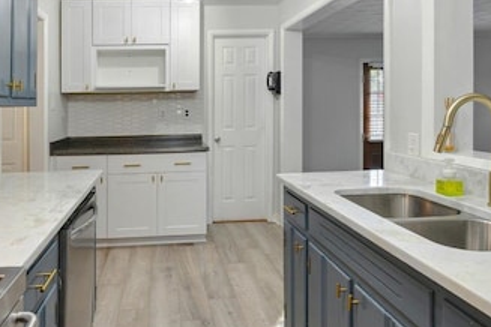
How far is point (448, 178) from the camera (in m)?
1.87
